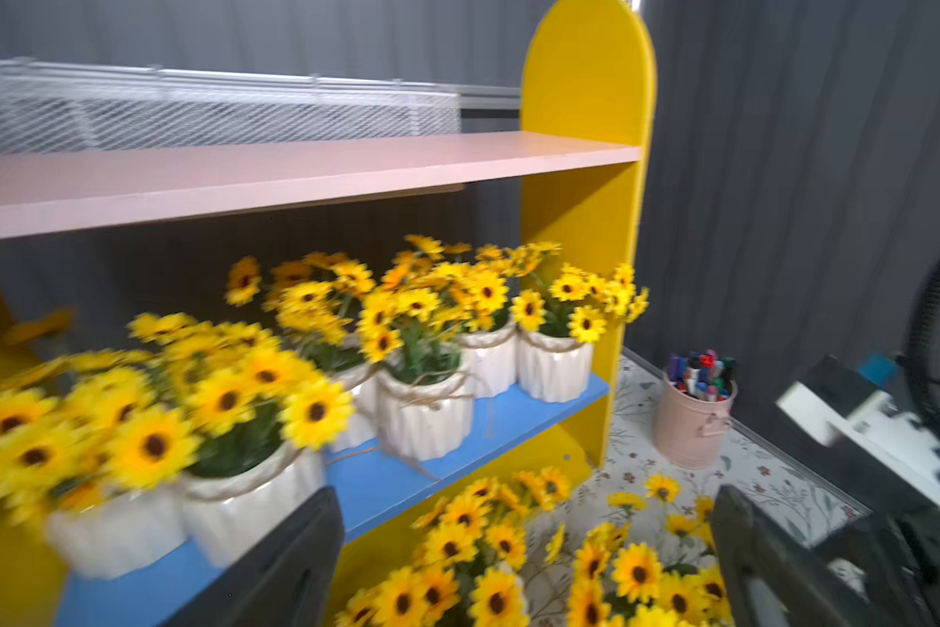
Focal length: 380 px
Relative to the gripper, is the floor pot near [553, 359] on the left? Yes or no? no
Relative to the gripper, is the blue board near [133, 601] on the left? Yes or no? yes
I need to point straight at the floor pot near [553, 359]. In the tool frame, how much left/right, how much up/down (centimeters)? right 3.1cm; down 16.6cm
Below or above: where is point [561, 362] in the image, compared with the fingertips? above
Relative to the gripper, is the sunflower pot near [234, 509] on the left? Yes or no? yes
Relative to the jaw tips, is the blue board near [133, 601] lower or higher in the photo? lower
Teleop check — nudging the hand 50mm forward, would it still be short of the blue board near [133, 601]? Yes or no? yes
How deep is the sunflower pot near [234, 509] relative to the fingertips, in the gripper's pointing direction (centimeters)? 10.7cm
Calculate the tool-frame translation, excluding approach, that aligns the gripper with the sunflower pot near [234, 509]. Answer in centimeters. left 20.2cm; down 15.7cm
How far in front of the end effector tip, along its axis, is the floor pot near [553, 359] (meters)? 0.280m
